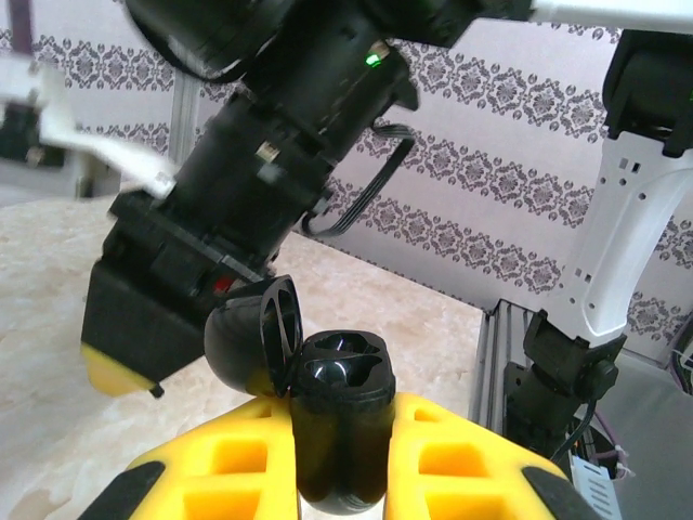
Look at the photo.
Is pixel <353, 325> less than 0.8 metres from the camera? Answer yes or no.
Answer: yes
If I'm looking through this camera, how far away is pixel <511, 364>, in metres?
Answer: The depth is 0.590 metres.
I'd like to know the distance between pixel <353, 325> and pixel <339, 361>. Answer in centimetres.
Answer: Around 50.9 centimetres.
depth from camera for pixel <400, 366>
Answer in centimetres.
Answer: 53.8 centimetres, roughly.
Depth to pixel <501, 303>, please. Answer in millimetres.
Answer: I'd say 781 millimetres.
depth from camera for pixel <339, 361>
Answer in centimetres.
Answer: Estimated at 8.6 centimetres.
